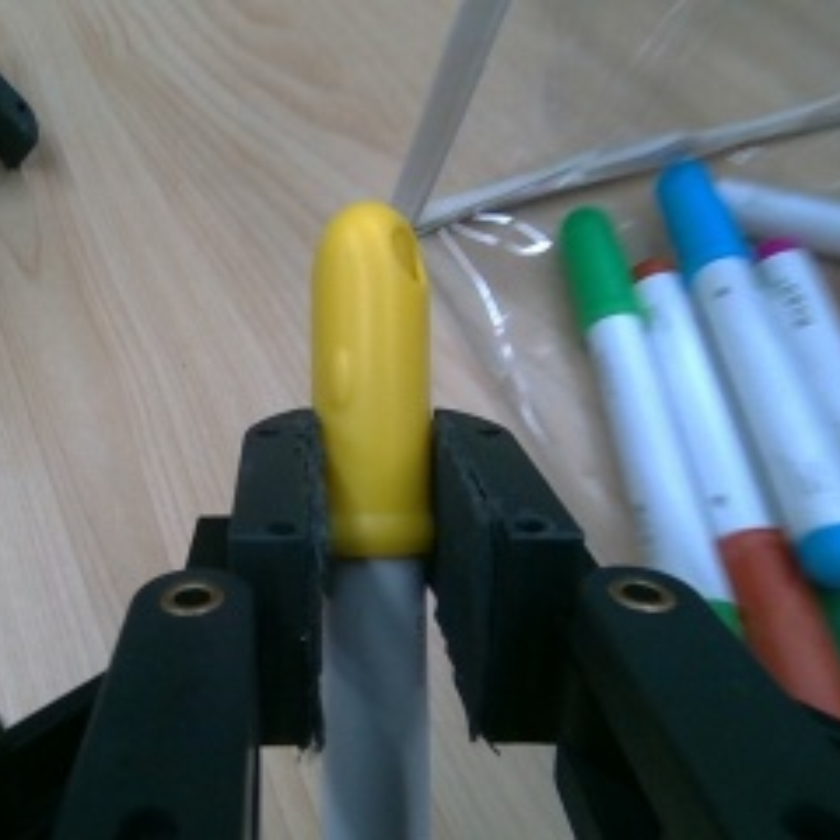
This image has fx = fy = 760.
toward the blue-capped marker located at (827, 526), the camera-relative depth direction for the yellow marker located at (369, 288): farther
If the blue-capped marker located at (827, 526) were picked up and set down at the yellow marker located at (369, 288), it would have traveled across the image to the left.
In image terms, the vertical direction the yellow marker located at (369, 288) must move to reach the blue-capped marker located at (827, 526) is down.
